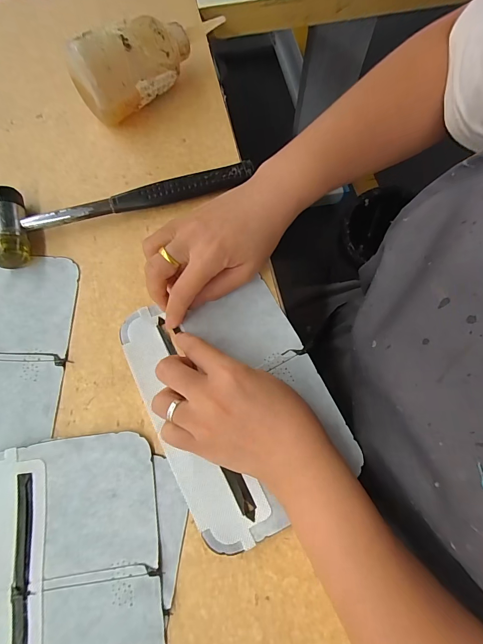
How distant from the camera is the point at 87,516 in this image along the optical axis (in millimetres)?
243

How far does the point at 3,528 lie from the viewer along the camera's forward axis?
23.9 cm

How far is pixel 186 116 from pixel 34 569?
408 millimetres

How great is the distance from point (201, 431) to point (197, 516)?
0.07 meters

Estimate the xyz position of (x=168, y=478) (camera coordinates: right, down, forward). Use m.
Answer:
(-0.054, 0.116, 0.251)

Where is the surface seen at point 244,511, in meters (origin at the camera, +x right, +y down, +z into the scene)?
(0.002, 0.134, 0.239)

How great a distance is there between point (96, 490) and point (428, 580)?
219mm

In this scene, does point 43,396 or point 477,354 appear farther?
point 43,396

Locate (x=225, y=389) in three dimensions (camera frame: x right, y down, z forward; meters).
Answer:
(-0.010, 0.043, 0.219)

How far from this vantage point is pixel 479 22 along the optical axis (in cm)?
23.7

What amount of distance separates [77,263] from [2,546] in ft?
0.73

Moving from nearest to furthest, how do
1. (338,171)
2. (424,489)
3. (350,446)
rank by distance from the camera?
(424,489) < (350,446) < (338,171)

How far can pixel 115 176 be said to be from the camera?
0.34m

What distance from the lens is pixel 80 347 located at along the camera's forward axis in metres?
0.28

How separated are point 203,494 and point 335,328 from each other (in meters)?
0.24

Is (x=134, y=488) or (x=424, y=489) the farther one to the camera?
(x=134, y=488)

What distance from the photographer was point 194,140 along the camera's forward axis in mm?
345

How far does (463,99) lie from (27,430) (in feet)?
1.34

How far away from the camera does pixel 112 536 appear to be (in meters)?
0.24

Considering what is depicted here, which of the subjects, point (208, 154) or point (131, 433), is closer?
point (131, 433)

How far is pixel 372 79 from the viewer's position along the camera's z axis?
288mm

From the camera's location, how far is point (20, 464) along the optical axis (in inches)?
9.83

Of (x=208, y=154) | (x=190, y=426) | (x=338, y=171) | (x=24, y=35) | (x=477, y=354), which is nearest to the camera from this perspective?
(x=477, y=354)
